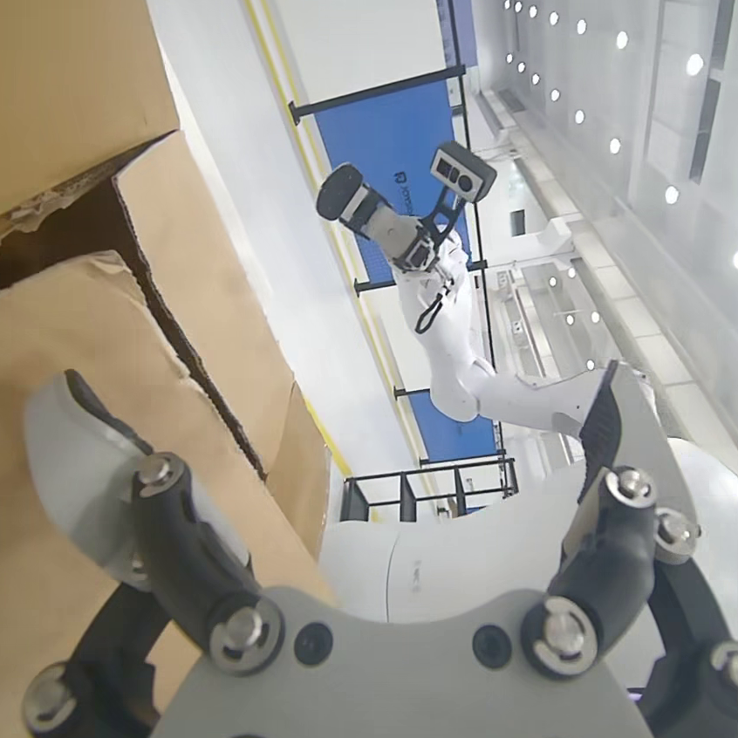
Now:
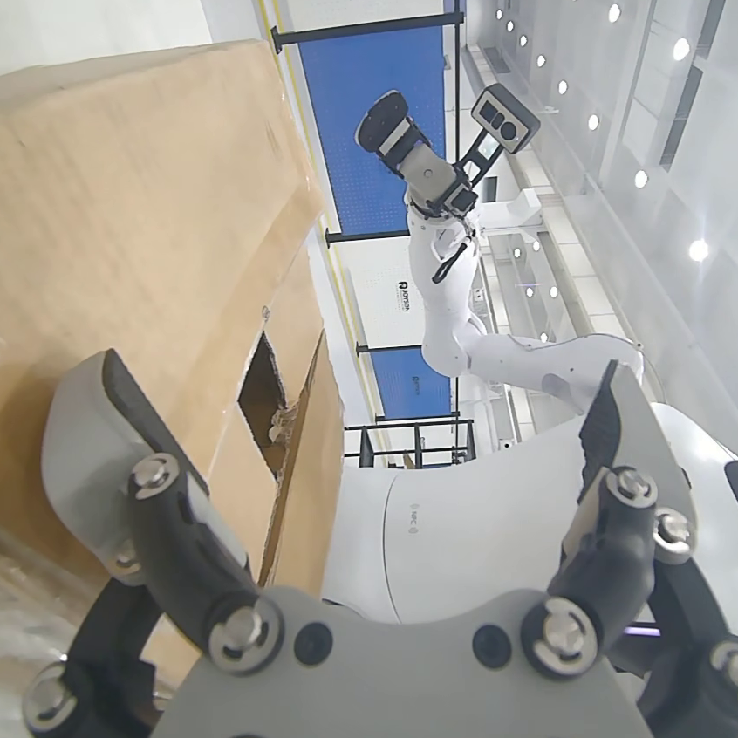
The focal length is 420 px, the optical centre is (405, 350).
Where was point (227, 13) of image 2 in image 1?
[247, 95]
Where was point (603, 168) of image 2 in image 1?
[631, 189]
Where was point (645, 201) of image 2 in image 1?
[679, 217]
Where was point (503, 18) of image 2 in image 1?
[514, 61]
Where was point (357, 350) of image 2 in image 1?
[395, 394]
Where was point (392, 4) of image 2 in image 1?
[398, 67]
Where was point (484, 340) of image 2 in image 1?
[491, 382]
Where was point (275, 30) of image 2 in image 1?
[292, 105]
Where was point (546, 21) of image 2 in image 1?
[556, 57]
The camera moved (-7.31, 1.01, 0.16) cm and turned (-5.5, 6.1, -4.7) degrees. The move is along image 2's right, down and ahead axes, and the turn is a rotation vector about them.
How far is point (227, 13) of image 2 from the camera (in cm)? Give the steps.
Same point in image 1: (247, 95)
Lens distortion: too large to triangulate
Depth ≈ 192.8 cm
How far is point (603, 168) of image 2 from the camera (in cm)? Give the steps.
Same point in image 1: (631, 189)
Lens distortion: small
Without the rotation = (631, 189) rotated by (5.5, -6.1, 4.7) degrees = (597, 168)
Disparity in x = 597 − 603 = -6 px, too small to triangulate
Depth ≈ 551.7 cm
